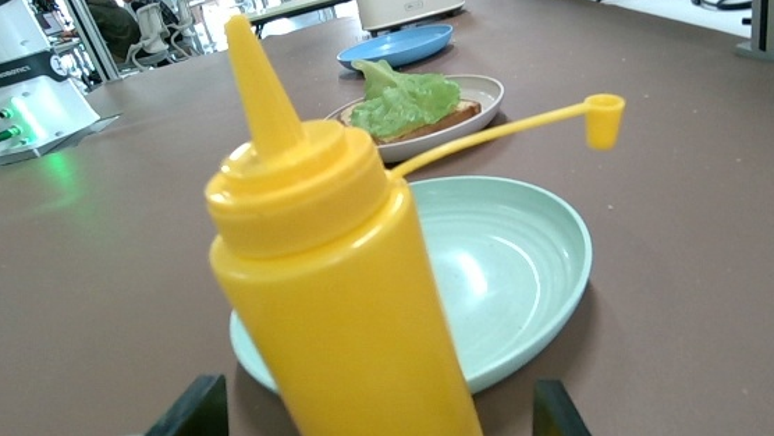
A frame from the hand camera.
1. Pulled directly away from the camera, would the yellow squeeze bottle at (320, 261) lead the way ahead of the lettuce leaf?
No.
2. After turning the picture upside down, would the yellow squeeze bottle at (320, 261) end up nearer the bottom edge than the lettuce leaf?
No.
3. If the plate at (508, 247) were pushed to the left in the image, would it end up nearer the photo's centre?
Yes.
